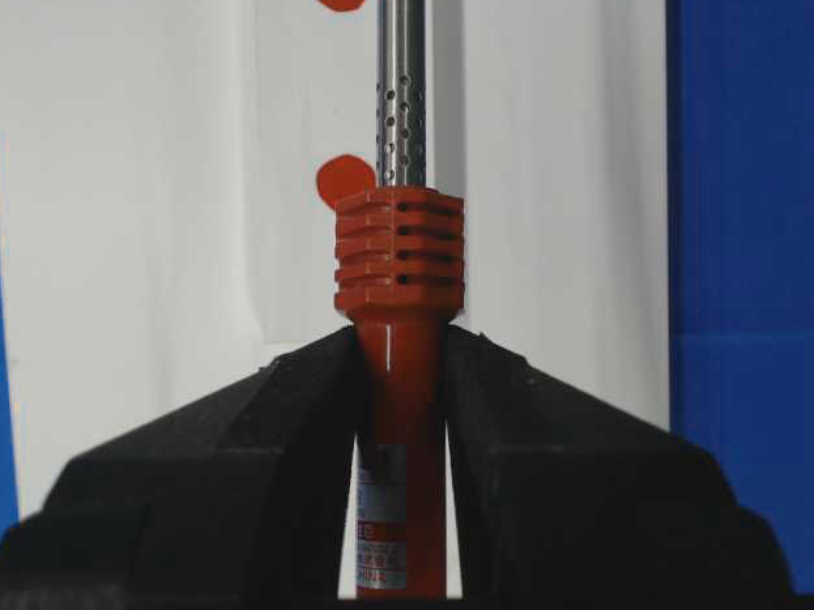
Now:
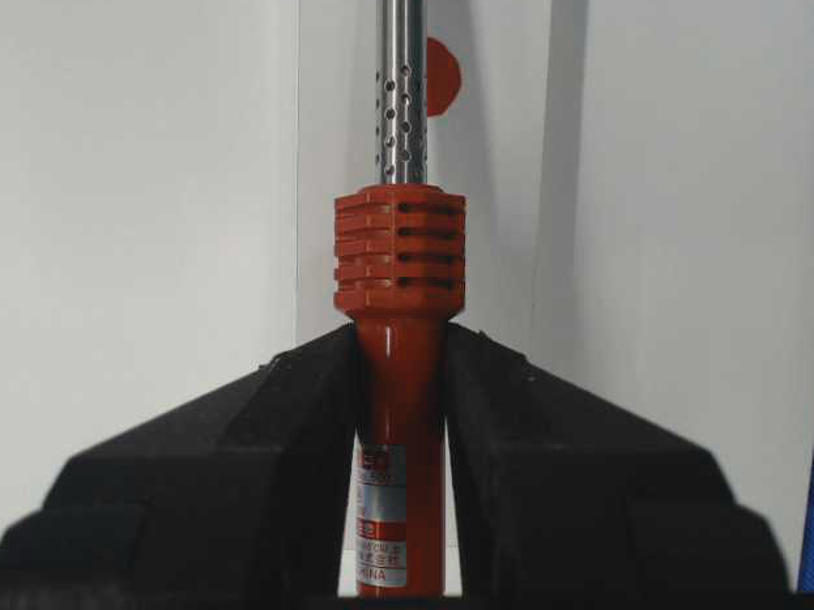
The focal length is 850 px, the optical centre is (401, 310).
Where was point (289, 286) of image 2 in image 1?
[258, 165]
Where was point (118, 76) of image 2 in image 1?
[128, 13]
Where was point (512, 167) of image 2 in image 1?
hidden
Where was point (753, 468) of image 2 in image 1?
[624, 299]
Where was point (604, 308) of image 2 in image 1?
[497, 176]
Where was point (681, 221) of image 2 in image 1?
[550, 107]
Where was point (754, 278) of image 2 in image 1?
[609, 149]
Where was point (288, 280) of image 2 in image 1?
[257, 160]
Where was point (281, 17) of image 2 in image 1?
out of view
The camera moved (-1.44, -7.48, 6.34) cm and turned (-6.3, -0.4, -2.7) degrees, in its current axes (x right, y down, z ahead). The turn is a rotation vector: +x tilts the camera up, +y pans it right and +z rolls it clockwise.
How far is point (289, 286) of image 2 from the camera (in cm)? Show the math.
In image 1: (258, 165)
Lens distortion: small
Corrected for the turn = (258, 165) rotated by (6.3, 0.4, 2.7) degrees = (270, 60)
Shift in y = 60 − 286 = -226 px
Pixels from centre = 60 − 310 = -250 px
Depth = (focal length × move down − pixels from centre × move ahead) ÷ shift = (850 × (-7.48) − (-250) × 6.34) ÷ (-226) = (-6358 − (-1585)) ÷ (-226) = -4773 ÷ (-226) = 21.1 cm
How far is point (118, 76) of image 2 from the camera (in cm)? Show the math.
In image 1: (128, 13)
Lens distortion: small
Corrected for the turn = (128, 13) rotated by (6.3, 0.4, 2.7) degrees = (139, -109)
Shift in y = -109 − 76 = -185 px
Pixels from centre = -109 − 310 = -419 px
Depth = (focal length × move down − pixels from centre × move ahead) ÷ shift = (850 × (-7.48) − (-419) × 6.34) ÷ (-185) = (-6358 − (-2656.46)) ÷ (-185) = -3701.54 ÷ (-185) = 20.0 cm
